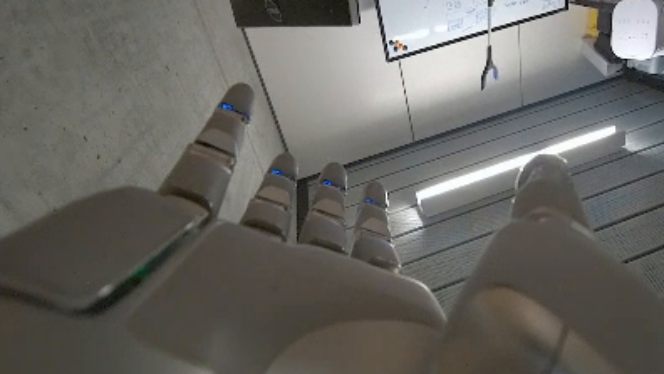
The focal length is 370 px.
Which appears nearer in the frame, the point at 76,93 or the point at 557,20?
the point at 76,93

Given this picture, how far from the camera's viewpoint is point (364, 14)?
225.2cm

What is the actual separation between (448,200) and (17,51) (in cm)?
174.1

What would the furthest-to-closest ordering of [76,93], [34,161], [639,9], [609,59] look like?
[609,59] → [639,9] → [76,93] → [34,161]

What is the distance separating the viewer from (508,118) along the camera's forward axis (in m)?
2.54

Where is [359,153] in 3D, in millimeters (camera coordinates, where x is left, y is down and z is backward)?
(-216, -230, -2680)

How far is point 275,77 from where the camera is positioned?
241.5 cm

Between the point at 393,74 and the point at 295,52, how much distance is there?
640mm

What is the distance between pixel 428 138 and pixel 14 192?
2.41m

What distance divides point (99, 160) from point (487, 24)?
2020 millimetres

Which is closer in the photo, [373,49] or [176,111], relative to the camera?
[176,111]

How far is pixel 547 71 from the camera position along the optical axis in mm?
2448

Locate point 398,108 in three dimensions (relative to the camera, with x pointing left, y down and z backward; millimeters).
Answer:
(-475, -514, -2531)

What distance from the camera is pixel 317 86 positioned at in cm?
244.6

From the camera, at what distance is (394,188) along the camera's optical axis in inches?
91.19

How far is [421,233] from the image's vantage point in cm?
191.4

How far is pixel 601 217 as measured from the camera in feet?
5.23

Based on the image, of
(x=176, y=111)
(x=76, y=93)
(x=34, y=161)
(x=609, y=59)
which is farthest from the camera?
(x=609, y=59)

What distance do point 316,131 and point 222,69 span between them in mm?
1026

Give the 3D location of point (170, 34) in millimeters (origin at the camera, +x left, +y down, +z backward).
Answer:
(463, -420, -1168)

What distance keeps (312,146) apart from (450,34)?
3.779 feet

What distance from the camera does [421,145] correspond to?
262.0cm

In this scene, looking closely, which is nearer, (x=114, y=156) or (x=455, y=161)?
(x=114, y=156)
